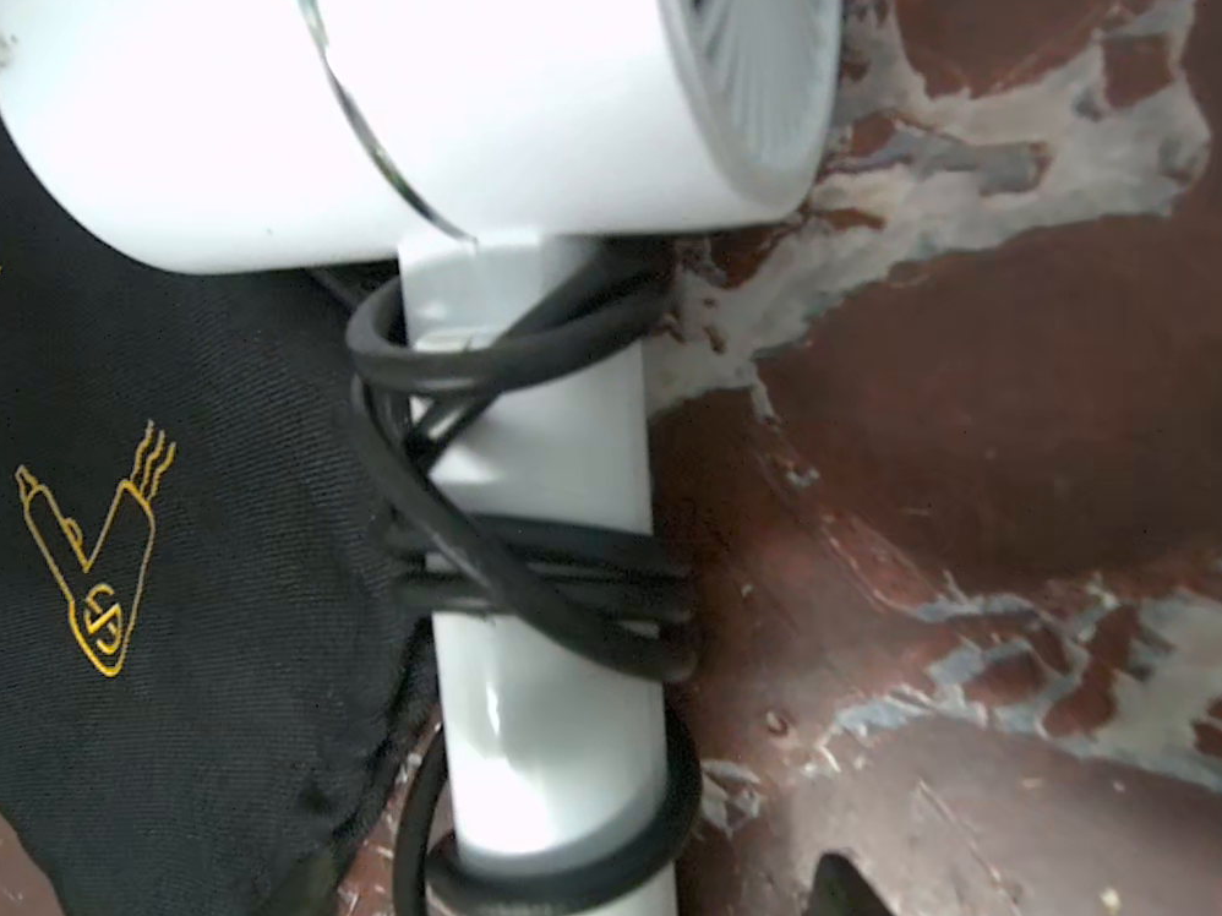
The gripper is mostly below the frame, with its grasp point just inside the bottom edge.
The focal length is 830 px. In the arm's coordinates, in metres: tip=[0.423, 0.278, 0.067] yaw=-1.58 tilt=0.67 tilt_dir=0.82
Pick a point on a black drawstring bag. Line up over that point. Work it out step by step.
Black drawstring bag: at (107, 562)
Where the gripper would land: (655, 808)
Gap right in the image ≈ -0.175 m
Gap up in the image ≈ 0.010 m
Image right, in the arm's axes = (cos(yaw), sin(yaw)) = (cos(-1.58), sin(-1.58)) = (-0.009, -1.000)
Image up, in the arm's axes = (-sin(yaw), cos(yaw)) = (1.000, -0.009)
Move = gap right × image right + gap up × image up = -0.175 × (-0.009, -1.000) + 0.010 × (1.000, -0.009) = (0.012, 0.175) m
Target = tip + move = (0.423, 0.278) + (0.012, 0.175) = (0.435, 0.453) m
Length of the move = √(0.012² + 0.175²) = 0.175 m
Lined up already (within 0.02 m)? 0.175 ≥ 0.02, so no
